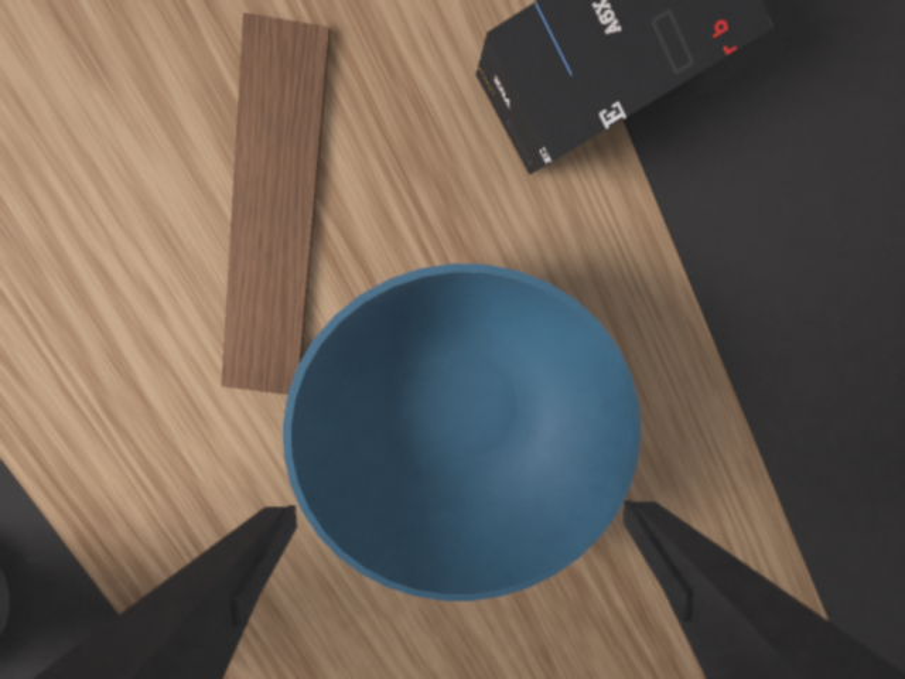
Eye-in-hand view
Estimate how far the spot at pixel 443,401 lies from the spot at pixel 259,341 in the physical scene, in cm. 8.3
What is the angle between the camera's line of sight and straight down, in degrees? 12
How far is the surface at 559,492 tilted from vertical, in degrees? 34
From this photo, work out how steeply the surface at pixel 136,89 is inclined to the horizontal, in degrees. 0
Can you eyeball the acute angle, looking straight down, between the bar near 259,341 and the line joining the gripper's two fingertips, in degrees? 81
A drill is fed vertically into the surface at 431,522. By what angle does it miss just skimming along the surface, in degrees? 42
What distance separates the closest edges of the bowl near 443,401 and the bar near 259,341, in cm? 2.3
